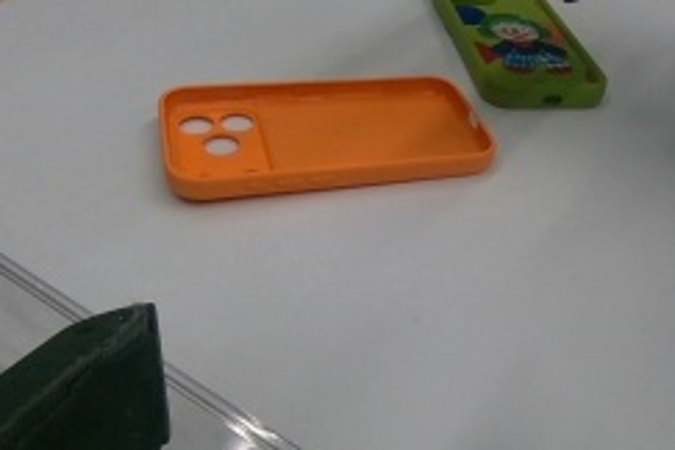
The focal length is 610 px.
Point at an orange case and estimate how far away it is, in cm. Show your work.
Pixel: (259, 140)
Endpoints: (164, 144), (485, 129)
Apparent size = sqrt((485 - 164)**2 + (144 - 129)**2) = 321 px
True size ~ 15.8 cm
Distance = focal length * true size / apparent size = 610 * 15.8 / 321 = 30.0 cm
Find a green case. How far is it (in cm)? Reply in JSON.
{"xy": [534, 70], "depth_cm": 34.9}
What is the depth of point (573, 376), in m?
0.22
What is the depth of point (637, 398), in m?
0.22
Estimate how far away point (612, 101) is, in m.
0.36
